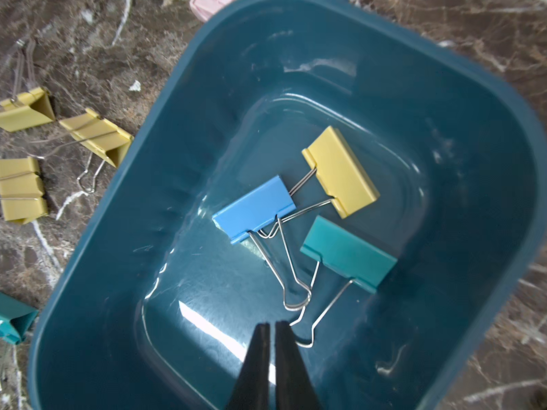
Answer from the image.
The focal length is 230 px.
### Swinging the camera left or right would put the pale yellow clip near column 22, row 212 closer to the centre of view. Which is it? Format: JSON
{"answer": "left"}

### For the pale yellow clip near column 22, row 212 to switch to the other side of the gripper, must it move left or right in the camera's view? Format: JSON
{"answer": "right"}

